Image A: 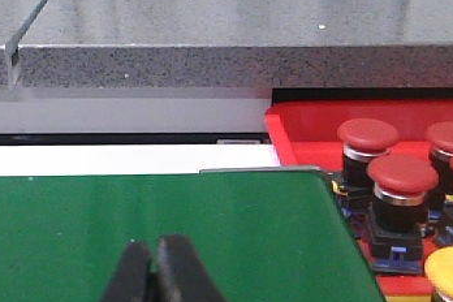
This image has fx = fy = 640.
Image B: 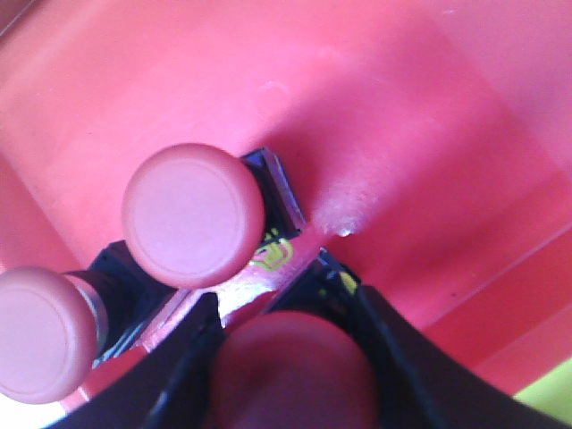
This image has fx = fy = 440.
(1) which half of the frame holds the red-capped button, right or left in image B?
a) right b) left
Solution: b)
